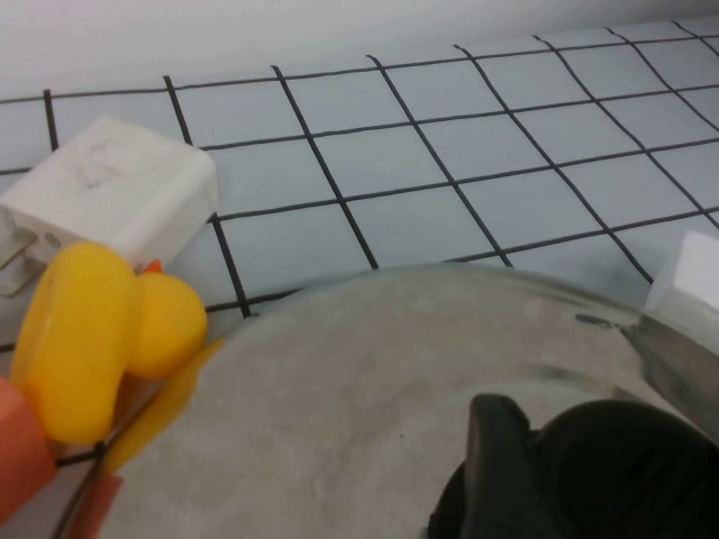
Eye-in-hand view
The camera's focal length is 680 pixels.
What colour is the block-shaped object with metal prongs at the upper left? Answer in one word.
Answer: White
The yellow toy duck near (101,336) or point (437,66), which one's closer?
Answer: The yellow toy duck near (101,336).
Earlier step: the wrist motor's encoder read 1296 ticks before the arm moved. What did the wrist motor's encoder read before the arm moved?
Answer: 1296 ticks
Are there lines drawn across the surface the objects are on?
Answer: Yes, the surface has lines crossing it.
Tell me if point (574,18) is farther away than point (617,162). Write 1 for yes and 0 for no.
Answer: 1
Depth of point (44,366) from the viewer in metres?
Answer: Roughly 0.175 meters.
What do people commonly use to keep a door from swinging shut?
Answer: A doorstop
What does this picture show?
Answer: A clear lid with a black knob lies on a white surface marked with a black grid, next to a yellow rubber duck, a white plug adapter and other objects.
